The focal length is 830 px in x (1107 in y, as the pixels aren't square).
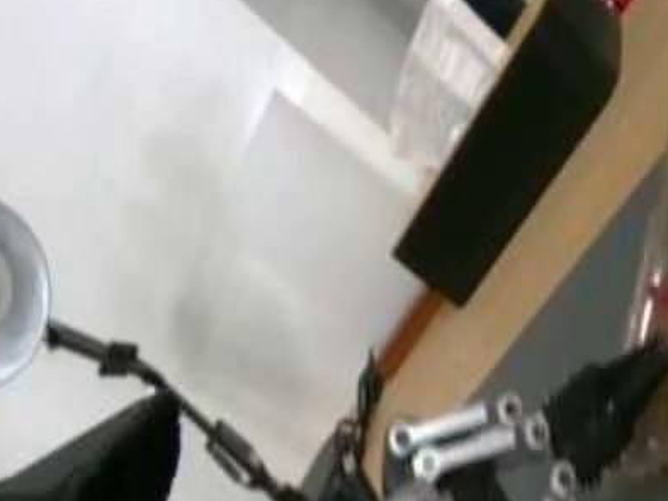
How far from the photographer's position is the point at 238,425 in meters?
1.124

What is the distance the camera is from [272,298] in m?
1.003

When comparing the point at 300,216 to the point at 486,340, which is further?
the point at 300,216

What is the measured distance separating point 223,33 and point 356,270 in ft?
0.725

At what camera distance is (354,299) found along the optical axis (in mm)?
907

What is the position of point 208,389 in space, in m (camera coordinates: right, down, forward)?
(-0.162, 0.141, 1.112)

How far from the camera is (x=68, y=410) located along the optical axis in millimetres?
1212

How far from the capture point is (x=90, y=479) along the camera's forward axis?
101 millimetres

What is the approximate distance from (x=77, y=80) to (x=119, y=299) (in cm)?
22.8

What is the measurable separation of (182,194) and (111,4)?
0.170 metres

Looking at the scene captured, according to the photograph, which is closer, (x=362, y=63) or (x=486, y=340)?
(x=486, y=340)

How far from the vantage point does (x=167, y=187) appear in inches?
38.45

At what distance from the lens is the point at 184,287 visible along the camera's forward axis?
1.040 m

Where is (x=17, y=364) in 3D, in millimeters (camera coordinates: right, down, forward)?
(-261, 74, 725)

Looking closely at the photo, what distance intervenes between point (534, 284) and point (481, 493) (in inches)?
12.41

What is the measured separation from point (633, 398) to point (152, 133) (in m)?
0.710

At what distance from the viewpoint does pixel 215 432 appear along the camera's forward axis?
941 mm

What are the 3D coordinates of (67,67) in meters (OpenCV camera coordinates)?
(-0.278, -0.142, 0.944)

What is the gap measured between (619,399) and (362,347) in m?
0.678

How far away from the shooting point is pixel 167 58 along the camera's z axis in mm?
897
